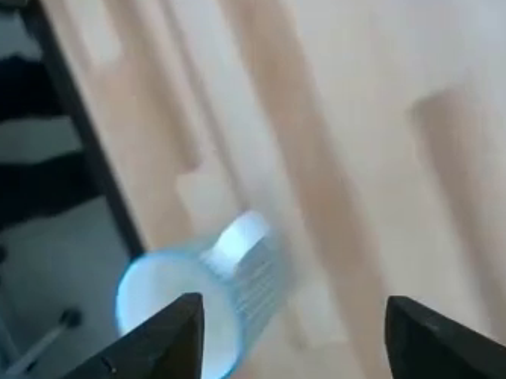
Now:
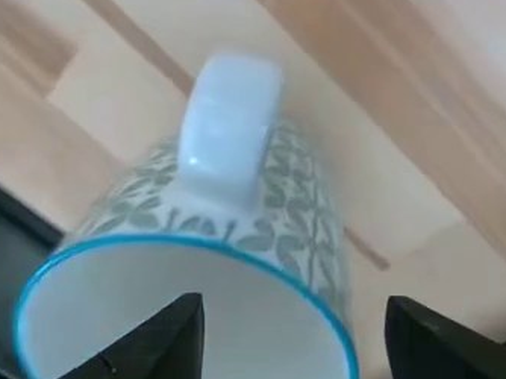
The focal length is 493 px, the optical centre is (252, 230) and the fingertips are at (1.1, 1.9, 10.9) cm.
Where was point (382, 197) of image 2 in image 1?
[311, 308]
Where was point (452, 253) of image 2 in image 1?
[336, 360]
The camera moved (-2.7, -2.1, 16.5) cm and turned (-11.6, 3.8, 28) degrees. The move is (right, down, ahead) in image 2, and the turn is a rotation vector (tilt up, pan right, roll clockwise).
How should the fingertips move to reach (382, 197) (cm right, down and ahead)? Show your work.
Match in image 1: (311, 308)
Lens distortion: small
Without the rotation = (311, 308) rotated by (11.6, -3.8, -28) degrees = (284, 183)
Disparity in x = 284 − 382 = -98 px
Pixels from centre = 284 − 252 = 32 px
Depth = (focal length × move right − pixels from centre × move ahead) ÷ disparity = (493 × (-2.7) − 32 × 16.5) ÷ (-98) = (-1331.1 − 528) ÷ (-98) = -1859.1 ÷ (-98) = 19.0 cm
Right of the camera = (x − centre x) × depth ÷ focal length = (382 − 252) × 19.0 ÷ 493 = 5.0 cm
Down from the camera = (y − centre y) × depth ÷ focal length = (197 − 230) × 19.0 ÷ 493 = -1.3 cm
Offset = (right, down, depth) − fingertips = (5.0, -1.3, 19.0) − (1.1, 1.9, 10.9) = (3.9, -3.2, 8.1) cm
Between the fingers? no
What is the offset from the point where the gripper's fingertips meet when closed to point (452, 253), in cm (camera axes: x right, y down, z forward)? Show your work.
Match in image 1: (336, 360)
Lens distortion: small
Without the rotation = (336, 360) rotated by (11.6, -3.8, -28) degrees = (328, 216)
Disparity in x = 328 − 452 = -124 px
Pixels from centre = 328 − 252 = 76 px
Depth = (focal length × move right − pixels from centre × move ahead) ÷ disparity = (493 × (-2.7) − 76 × 16.5) ÷ (-124) = (-1331.1 − 1254) ÷ (-124) = -2585.1 ÷ (-124) = 20.8 cm
Right of the camera = (x − centre x) × depth ÷ focal length = (452 − 252) × 20.8 ÷ 493 = 8.4 cm
Down from the camera = (y − centre y) × depth ÷ focal length = (253 − 230) × 20.8 ÷ 493 = 1.0 cm
Offset = (right, down, depth) − fingertips = (8.4, 1.0, 20.8) − (1.1, 1.9, 10.9) = (7.3, -0.9, 9.9) cm
Between the fingers? no
